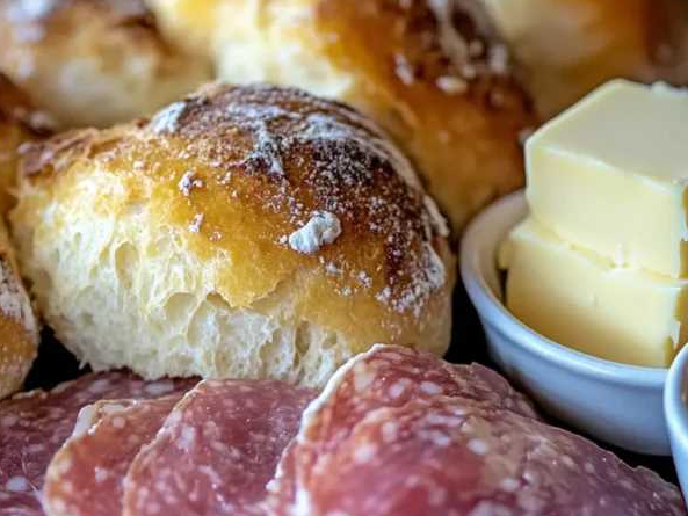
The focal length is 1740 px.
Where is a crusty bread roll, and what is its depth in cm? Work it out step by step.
Pixel: (232, 239)
Opposite edges: (15, 227), (450, 253)
Apparent span = √((450 - 15)² + (253 - 227)²) = 436 px
Physical span ≈ 8.9 cm
Depth = focal length · physical span / apparent span = 1740 · 8.9 / 436 = 35.5 cm
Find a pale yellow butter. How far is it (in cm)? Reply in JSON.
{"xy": [625, 296], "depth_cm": 35.4}
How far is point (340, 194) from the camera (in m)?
0.35
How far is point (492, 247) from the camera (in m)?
0.39
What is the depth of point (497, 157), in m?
0.40
